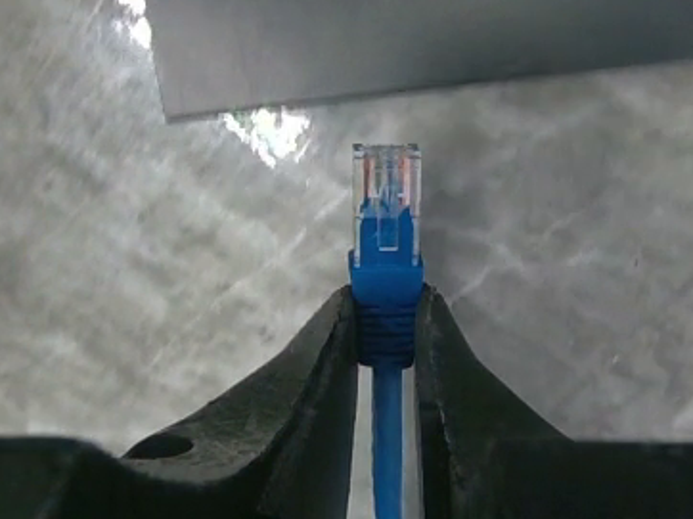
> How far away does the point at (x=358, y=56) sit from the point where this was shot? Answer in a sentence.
I'd say 4.9 inches.
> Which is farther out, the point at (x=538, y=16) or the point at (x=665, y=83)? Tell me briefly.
The point at (x=665, y=83), I'd say.
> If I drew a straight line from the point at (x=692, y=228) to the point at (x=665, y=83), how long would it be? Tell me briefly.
Roughly 1.2 inches in a straight line.
